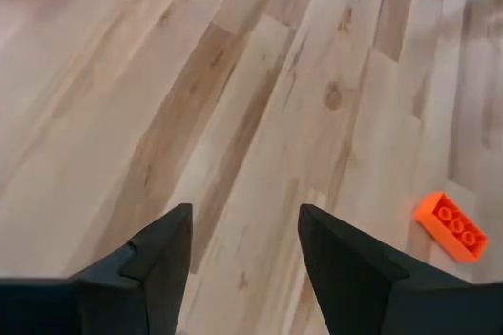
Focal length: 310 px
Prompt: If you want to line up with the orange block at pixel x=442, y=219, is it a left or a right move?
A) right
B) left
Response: A) right

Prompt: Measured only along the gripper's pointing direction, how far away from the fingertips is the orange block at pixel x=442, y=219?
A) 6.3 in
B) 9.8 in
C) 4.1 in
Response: A) 6.3 in

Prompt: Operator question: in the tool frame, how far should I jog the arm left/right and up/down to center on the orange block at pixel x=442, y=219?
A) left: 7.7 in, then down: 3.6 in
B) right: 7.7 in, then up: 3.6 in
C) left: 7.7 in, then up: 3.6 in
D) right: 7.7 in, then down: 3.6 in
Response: D) right: 7.7 in, then down: 3.6 in

